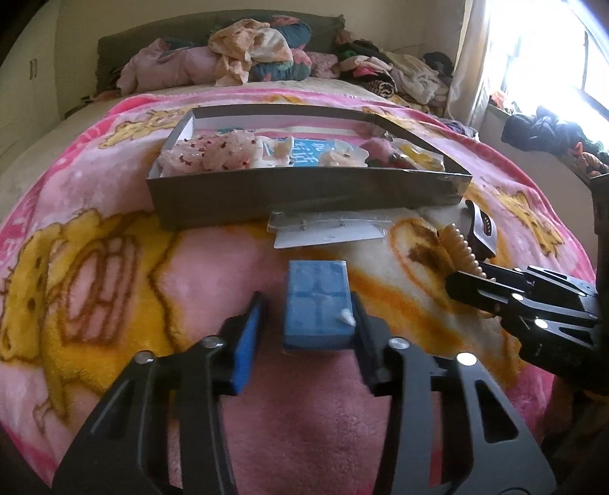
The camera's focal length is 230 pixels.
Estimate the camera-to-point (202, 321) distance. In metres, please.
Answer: 0.103 m
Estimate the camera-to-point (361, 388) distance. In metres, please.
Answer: 0.091 m
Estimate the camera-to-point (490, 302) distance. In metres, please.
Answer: 0.098 m
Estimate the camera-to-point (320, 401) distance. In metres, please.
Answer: 0.086 m
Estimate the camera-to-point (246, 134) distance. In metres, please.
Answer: 0.162 m
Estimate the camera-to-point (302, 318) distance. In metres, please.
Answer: 0.093 m
